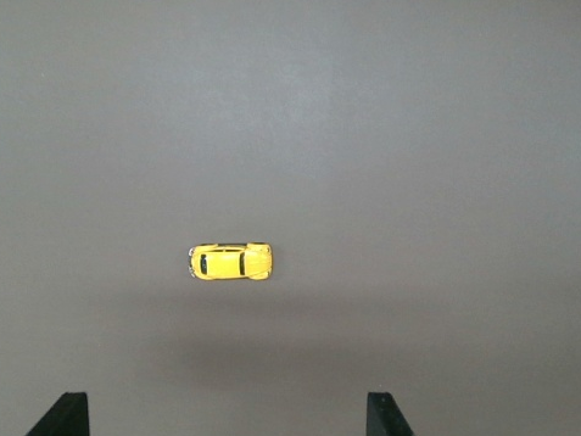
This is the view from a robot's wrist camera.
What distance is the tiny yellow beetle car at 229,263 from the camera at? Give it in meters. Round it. 0.60
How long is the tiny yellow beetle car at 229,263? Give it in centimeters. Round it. 11
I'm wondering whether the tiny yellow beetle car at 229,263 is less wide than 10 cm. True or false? true
